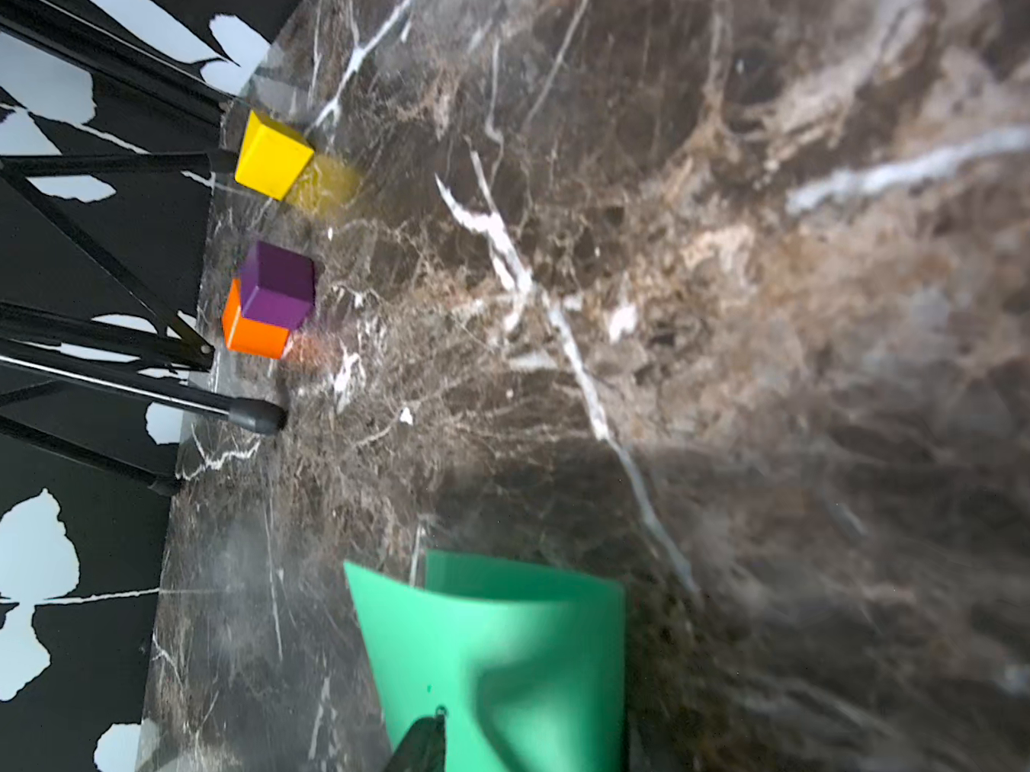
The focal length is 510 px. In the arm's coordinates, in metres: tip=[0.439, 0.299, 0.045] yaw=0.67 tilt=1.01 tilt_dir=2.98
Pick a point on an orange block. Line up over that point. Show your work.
Orange block: at (250, 335)
Going straight down, the gripper lands at: (620, 709)
Gap right in the picture ≈ -0.228 m
Gap up in the picture ≈ 0.146 m
Picture right, in the arm's axes = (cos(yaw), sin(yaw)) = (cos(0.67), sin(0.67)) = (0.784, 0.621)
Picture up, in the arm's axes = (-sin(yaw), cos(yaw)) = (-0.621, 0.784)
Move = gap right × picture right + gap up × picture up = -0.228 × (0.784, 0.621) + 0.146 × (-0.621, 0.784) = (-0.269, -0.027) m
Target = tip + move = (0.439, 0.299) + (-0.269, -0.027) = (0.170, 0.272) m
Distance to move = √((-0.269)² + (-0.027)²) = 0.270 m
Lined up before moving (within 0.02 m)? 0.270 ≥ 0.02, so no
